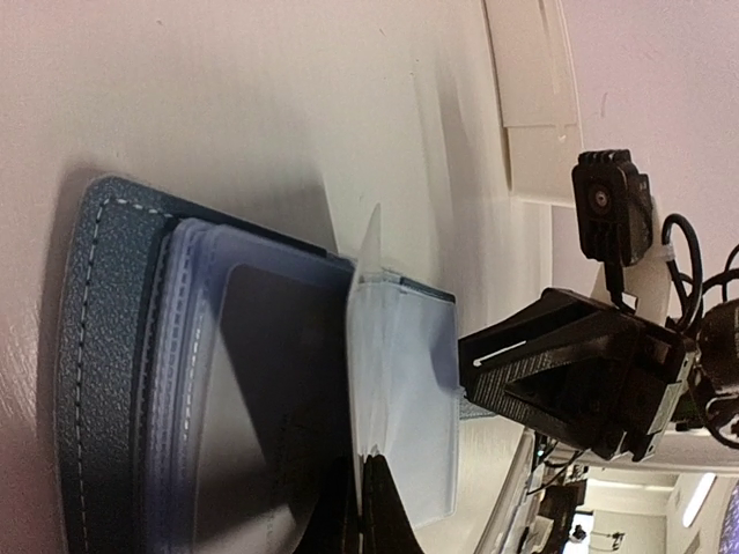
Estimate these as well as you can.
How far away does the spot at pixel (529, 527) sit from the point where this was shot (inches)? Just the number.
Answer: 26.7
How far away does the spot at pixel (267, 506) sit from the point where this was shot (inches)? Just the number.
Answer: 3.4
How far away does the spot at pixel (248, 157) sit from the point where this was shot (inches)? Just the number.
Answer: 3.1
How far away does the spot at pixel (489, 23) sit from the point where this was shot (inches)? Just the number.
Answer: 10.4
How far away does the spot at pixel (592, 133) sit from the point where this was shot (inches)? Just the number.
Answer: 23.0
